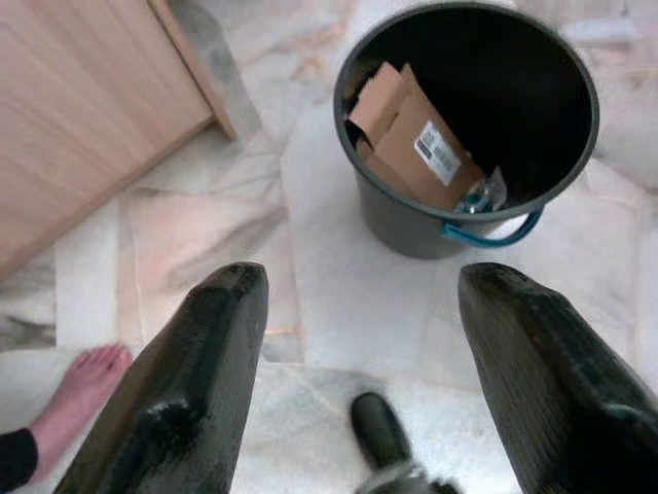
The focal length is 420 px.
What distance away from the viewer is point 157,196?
0.80 meters

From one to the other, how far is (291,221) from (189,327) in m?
0.70

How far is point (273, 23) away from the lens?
36.11 inches

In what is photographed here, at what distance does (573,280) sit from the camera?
27.35 inches

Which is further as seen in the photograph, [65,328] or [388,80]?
[65,328]

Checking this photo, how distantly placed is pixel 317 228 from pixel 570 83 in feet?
1.43

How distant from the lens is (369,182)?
459 millimetres

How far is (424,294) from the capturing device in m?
0.69

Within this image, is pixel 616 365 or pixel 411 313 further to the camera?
pixel 411 313

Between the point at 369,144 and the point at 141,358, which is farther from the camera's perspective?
the point at 369,144

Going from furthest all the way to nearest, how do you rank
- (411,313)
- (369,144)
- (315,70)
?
(315,70) > (411,313) > (369,144)

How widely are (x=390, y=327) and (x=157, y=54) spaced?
0.53 m

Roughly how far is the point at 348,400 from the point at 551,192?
0.42m

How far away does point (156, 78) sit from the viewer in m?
0.60

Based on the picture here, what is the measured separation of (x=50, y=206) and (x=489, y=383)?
0.75 metres

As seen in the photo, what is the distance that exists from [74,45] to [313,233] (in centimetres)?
43.2

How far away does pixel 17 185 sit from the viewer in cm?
58.9

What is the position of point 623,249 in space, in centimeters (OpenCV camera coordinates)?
(50.1, 1.5, 70.7)

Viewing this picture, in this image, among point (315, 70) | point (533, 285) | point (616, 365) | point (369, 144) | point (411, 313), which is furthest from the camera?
point (315, 70)

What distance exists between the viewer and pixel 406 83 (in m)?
0.59

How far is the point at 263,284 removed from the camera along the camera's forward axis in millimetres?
97

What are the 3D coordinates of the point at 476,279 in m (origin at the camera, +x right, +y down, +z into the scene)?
(0.033, 0.009, 0.093)

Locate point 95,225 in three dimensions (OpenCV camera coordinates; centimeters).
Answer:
(-45.0, -2.9, 78.7)
